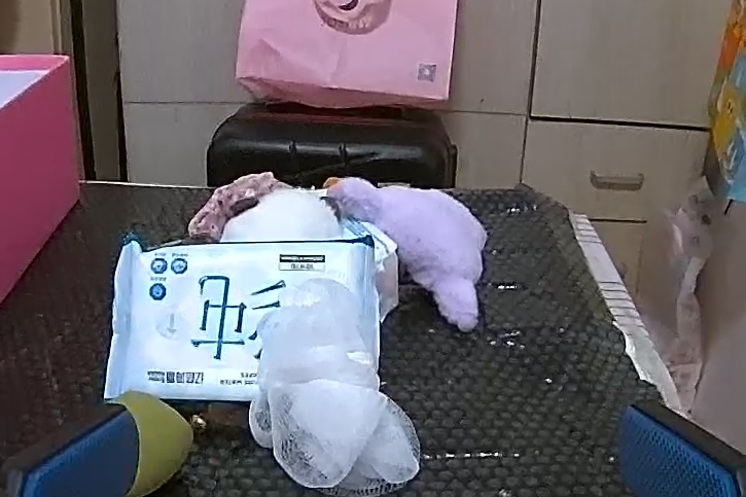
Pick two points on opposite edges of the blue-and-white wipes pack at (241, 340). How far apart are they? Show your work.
Actual size ≈ 7.4 cm
Edges: (240, 243), (242, 401)
Apparent size = √((242 − 240)² + (401 − 243)²) = 158 px
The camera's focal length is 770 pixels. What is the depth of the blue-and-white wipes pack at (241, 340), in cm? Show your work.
Distance from the camera = focal length × actual size ÷ apparent size = 770 × 7.4 ÷ 158 = 36.1 cm
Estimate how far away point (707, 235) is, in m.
1.245
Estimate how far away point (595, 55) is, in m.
1.218
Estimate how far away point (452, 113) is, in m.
1.266
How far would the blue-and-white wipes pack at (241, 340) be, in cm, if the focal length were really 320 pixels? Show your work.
Distance from the camera = focal length × actual size ÷ apparent size = 320 × 7.4 ÷ 158 = 15.0 cm
